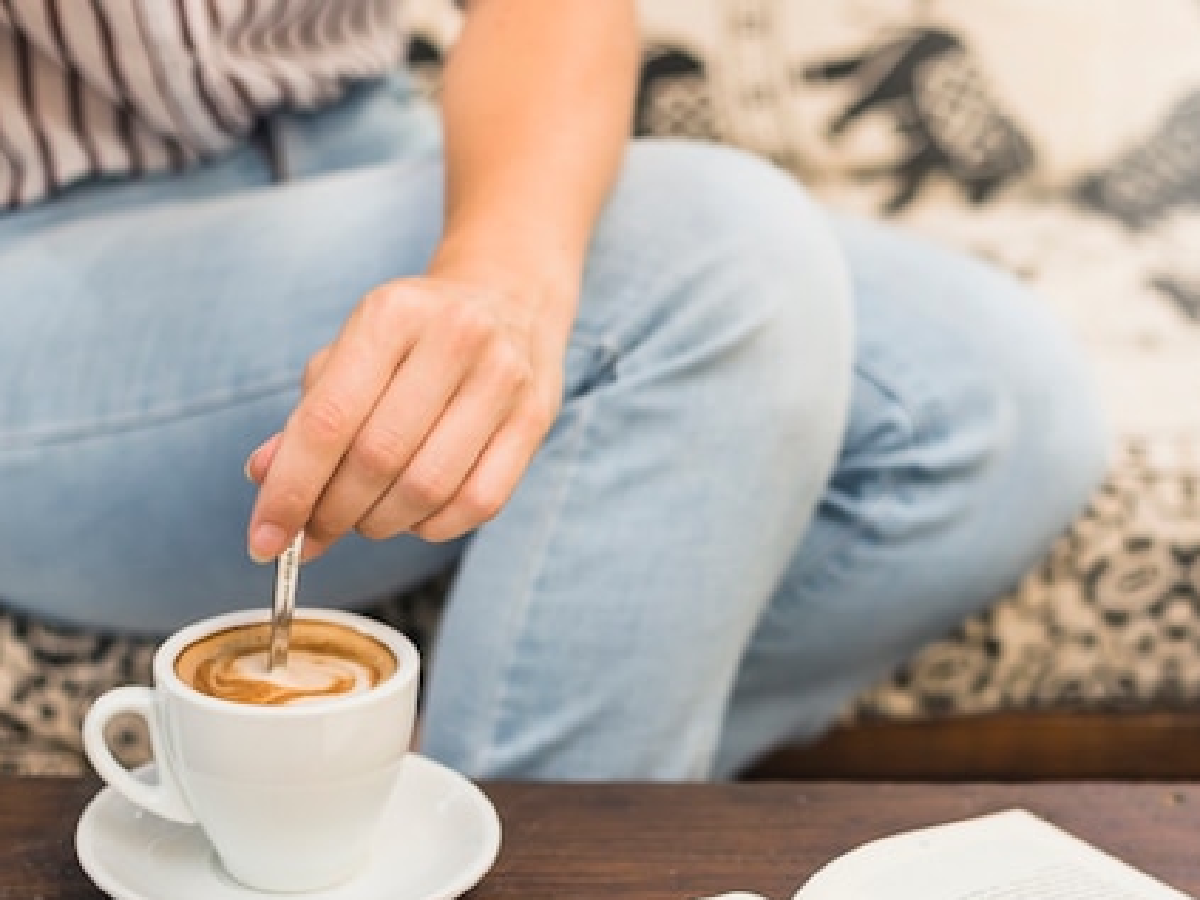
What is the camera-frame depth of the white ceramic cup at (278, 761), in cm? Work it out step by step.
Edge pixels: (82, 734), (414, 734)
Real size across the line of sight ~ 11.1 cm
Size in pixels = 414 - 82 = 332 px
Focal length ~ 1910 px
Distance from the camera = focal length * real size / size in pixels = 1910 * 11.1 / 332 = 63.9 cm
